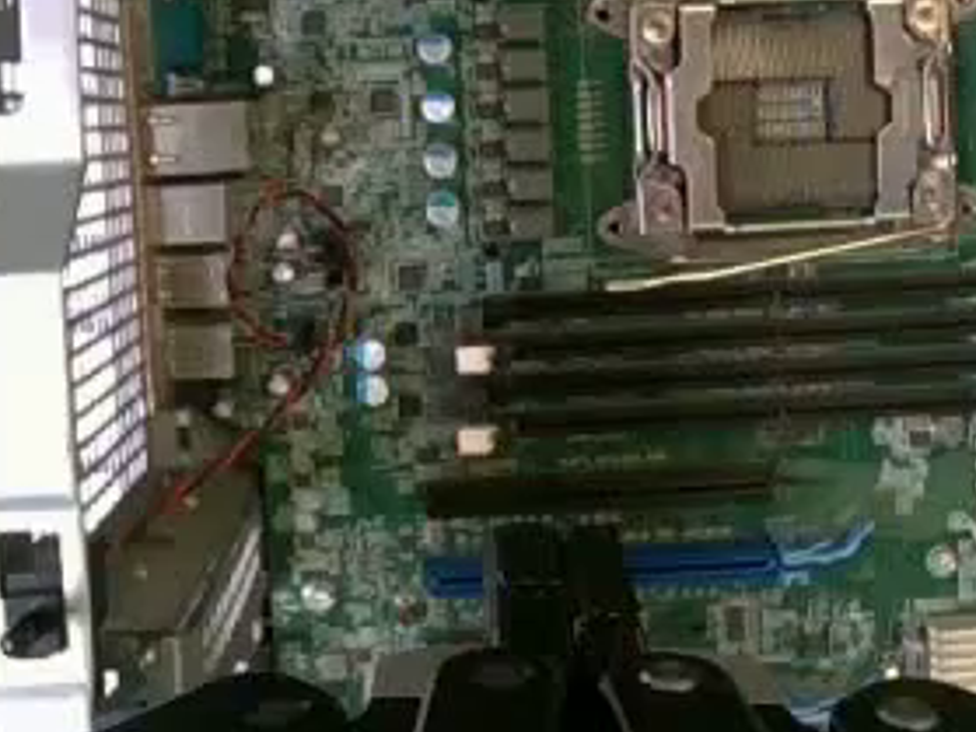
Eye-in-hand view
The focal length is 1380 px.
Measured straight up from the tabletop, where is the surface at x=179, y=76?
It's 0.018 meters up.

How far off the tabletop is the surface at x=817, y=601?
It's 0.000 meters up.

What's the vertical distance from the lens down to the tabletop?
The camera is at 0.365 meters.

